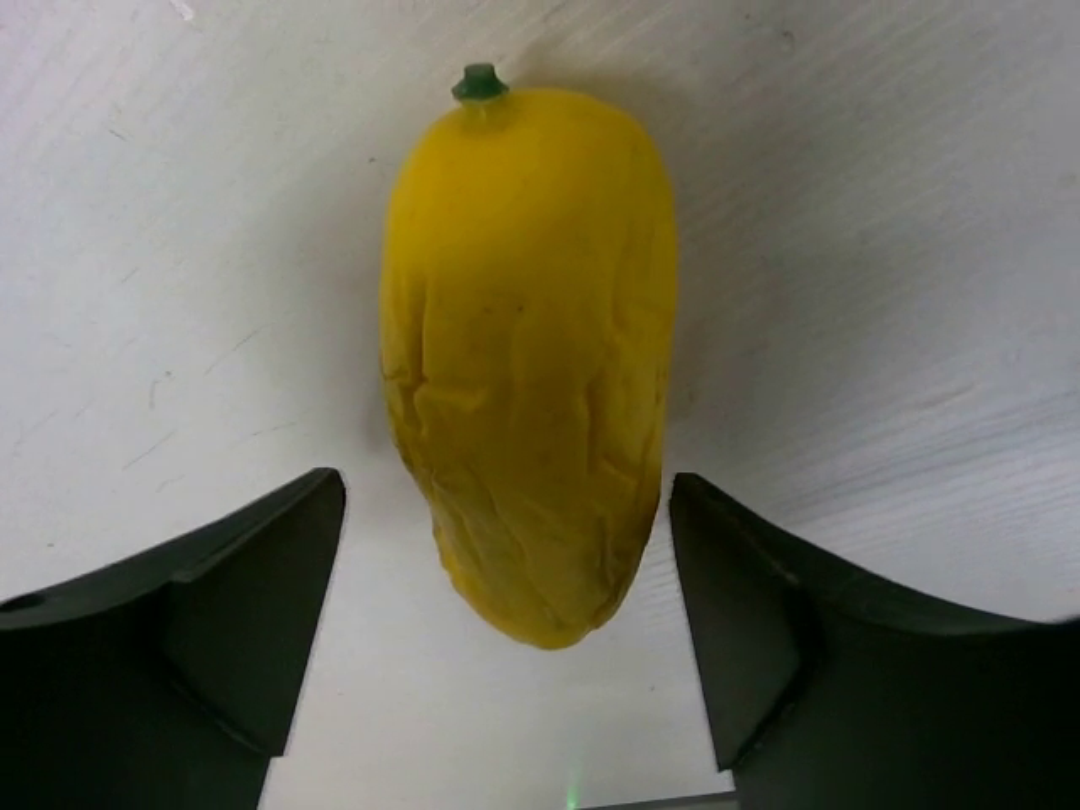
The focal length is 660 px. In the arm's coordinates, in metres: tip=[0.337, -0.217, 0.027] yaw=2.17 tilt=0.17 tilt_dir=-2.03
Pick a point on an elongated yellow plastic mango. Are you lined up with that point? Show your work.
Elongated yellow plastic mango: pixel (530, 260)
Going straight down, the gripper lands at: (504, 486)
Error right in the picture ≈ 0.009 m
Error up in the picture ≈ 0.069 m
Picture right, in the arm's axes = (cos(yaw), sin(yaw)) = (cos(2.17), sin(2.17)) = (-0.564, 0.826)
Picture up, in the arm's axes = (-sin(yaw), cos(yaw)) = (-0.826, -0.564)
Move = error right × picture right + error up × picture up = 0.009 × (-0.564, 0.826) + 0.069 × (-0.826, -0.564) = (-0.062, -0.031) m
New position = tip + move = (0.337, -0.217) + (-0.062, -0.031) = (0.275, -0.248) m
Distance to move = √((-0.062)² + (-0.031)²) = 0.069 m
Lined up (within 0.02 m)? 0.069 ≥ 0.02, so no
